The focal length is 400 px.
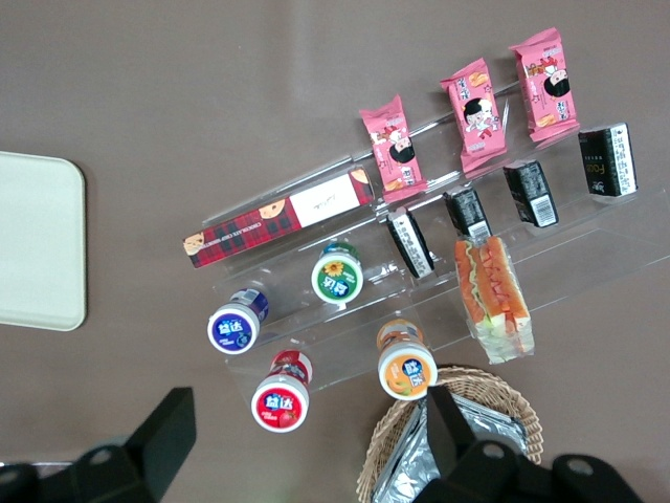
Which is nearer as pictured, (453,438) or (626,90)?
(453,438)

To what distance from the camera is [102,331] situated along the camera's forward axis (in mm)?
637

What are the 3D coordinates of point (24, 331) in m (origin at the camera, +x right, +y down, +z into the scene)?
(-0.507, 0.128, 0.643)

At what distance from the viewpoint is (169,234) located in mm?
601

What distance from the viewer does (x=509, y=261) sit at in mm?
395

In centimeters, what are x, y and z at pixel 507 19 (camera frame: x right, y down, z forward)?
(22.0, -30.5, 52.4)

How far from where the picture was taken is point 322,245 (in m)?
0.559

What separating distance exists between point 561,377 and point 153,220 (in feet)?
2.181

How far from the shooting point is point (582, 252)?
576 millimetres

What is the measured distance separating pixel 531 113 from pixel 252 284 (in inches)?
17.07

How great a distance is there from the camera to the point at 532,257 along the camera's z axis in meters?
0.582

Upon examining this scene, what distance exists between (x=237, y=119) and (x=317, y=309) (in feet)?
0.964

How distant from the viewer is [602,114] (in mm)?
541

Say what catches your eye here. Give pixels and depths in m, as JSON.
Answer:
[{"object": "cookie box", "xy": [277, 218], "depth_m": 0.477}]

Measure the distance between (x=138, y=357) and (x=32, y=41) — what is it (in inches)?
18.98

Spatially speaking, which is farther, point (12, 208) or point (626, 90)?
point (12, 208)

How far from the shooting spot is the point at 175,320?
2.057 ft

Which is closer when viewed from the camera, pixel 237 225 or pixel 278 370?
pixel 278 370
